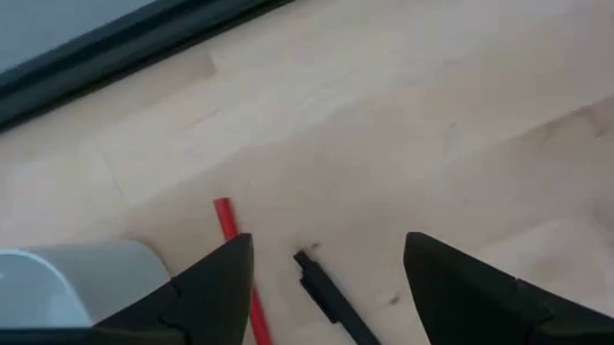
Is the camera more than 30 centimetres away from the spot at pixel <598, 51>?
No.

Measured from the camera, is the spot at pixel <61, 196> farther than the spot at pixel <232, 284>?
Yes.

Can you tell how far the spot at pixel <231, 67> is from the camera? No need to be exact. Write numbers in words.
Nineteen centimetres.

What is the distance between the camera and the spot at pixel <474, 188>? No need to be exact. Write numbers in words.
Nineteen centimetres.

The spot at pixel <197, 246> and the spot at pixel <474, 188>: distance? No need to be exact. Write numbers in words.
Fifteen centimetres.

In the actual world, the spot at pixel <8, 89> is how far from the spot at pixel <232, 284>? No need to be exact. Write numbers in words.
Eighteen centimetres.

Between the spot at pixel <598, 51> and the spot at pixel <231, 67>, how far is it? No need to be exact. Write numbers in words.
Nineteen centimetres.

